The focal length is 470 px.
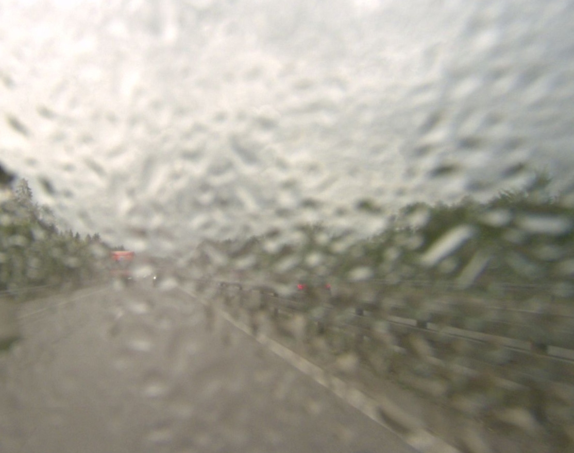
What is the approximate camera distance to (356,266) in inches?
1853

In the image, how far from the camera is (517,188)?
97.6ft

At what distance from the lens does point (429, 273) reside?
37557 millimetres

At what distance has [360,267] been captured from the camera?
46708 millimetres

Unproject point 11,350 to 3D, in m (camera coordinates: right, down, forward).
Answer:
(-6.00, 2.67, 8.88)

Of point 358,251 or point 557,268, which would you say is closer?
point 557,268

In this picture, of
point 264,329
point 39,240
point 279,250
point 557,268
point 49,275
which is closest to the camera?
point 264,329

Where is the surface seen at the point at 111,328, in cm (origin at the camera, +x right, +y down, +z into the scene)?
(-507, 291, 1246)

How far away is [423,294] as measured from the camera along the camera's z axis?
30.6 m

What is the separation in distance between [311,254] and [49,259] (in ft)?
108

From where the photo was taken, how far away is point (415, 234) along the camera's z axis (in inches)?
1587

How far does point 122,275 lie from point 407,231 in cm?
2799

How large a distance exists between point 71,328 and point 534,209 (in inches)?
946

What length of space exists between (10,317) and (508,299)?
71.8ft

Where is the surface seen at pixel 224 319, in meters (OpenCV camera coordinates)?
(-2.12, 2.98, 14.87)

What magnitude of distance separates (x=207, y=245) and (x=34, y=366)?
224 inches

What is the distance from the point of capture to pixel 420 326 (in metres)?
6.90

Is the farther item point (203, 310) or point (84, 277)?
point (84, 277)

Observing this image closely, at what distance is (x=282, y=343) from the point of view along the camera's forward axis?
400 inches

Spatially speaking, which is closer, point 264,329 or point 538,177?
point 264,329

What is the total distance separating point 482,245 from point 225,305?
717 inches

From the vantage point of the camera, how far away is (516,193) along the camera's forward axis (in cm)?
2909

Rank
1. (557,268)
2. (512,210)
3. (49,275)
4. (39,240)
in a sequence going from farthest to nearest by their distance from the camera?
(49,275), (39,240), (512,210), (557,268)
